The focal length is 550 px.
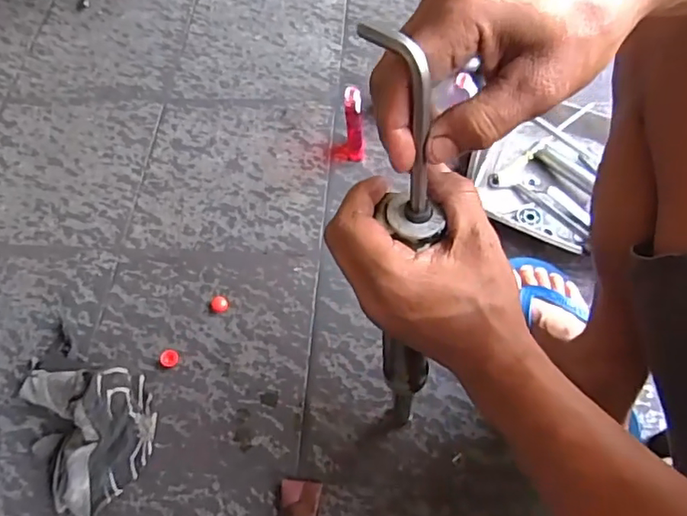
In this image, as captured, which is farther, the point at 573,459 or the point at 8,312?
the point at 8,312

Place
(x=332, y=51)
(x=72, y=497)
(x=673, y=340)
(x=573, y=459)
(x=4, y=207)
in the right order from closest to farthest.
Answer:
1. (x=573, y=459)
2. (x=673, y=340)
3. (x=72, y=497)
4. (x=4, y=207)
5. (x=332, y=51)

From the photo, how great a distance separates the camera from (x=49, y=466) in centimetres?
66.3

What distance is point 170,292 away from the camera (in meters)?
0.768

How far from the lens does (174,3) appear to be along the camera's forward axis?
104.9cm

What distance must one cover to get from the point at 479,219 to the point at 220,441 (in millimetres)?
496

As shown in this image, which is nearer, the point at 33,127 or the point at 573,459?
the point at 573,459

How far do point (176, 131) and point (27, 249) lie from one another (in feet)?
0.952

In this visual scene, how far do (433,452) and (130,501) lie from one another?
36.2cm

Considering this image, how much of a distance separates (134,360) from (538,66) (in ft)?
2.100

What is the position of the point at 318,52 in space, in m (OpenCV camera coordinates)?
(-0.044, -0.364, 0.967)

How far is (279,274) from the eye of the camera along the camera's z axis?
30.39 inches

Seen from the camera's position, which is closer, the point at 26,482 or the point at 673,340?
the point at 673,340

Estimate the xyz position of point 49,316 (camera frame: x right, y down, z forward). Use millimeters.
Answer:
(-408, 81, 756)

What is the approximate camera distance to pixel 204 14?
1030 millimetres

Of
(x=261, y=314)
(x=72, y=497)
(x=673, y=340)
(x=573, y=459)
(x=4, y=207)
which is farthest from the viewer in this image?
(x=4, y=207)

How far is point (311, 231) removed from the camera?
2.619ft

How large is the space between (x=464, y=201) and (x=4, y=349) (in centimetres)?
70.3

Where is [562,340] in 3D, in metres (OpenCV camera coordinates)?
(0.247, 0.093, 0.616)

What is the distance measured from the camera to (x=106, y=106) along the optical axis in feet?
3.078

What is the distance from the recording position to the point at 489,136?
252 millimetres

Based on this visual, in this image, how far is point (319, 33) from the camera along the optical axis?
98.8 centimetres

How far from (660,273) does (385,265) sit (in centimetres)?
27.3
